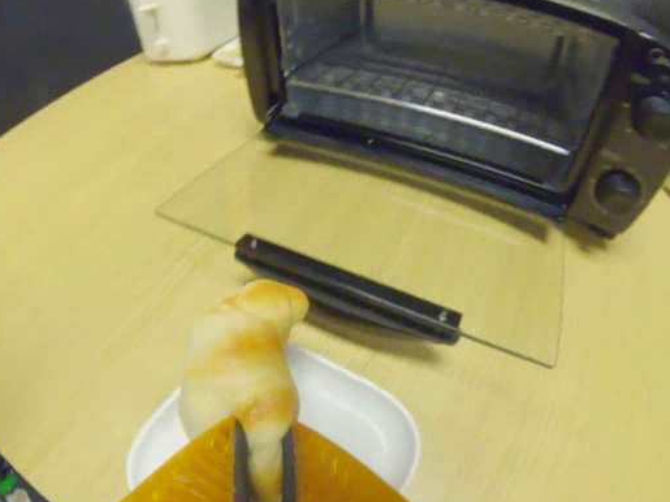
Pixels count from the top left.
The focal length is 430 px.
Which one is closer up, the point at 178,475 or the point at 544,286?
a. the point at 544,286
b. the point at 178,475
b
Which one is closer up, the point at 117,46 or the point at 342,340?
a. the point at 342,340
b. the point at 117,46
a
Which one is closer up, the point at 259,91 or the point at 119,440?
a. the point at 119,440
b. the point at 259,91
a
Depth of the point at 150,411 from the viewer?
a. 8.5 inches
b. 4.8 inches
a
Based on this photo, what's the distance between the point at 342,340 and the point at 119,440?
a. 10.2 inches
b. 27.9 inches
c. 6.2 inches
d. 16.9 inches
c
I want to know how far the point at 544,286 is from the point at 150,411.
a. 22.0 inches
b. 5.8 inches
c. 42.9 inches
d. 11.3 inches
d
